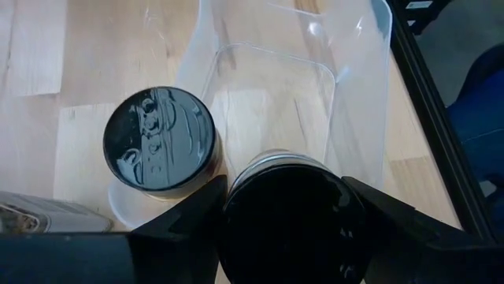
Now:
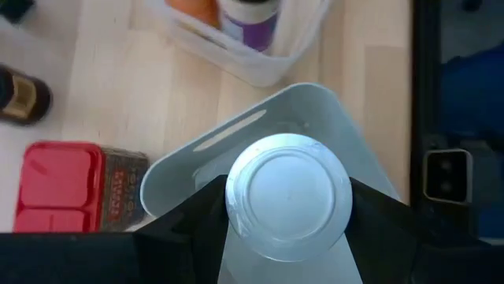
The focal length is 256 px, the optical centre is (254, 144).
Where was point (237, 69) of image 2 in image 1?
hidden
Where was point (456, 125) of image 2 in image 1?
out of view
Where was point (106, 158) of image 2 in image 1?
out of view
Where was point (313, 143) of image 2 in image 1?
moved
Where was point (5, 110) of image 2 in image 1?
out of view
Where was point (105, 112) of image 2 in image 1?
out of view
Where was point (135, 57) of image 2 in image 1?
hidden
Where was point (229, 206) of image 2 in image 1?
moved
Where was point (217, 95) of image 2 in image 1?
hidden
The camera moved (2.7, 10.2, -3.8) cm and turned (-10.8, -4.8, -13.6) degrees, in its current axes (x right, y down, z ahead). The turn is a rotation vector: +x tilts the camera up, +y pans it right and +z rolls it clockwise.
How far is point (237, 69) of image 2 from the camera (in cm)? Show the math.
In image 1: hidden, so can't triangulate
Depth by eye ≈ 23.8 cm
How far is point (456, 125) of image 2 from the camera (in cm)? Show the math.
In image 1: out of view, so can't triangulate
Depth by eye ≈ 24.5 cm
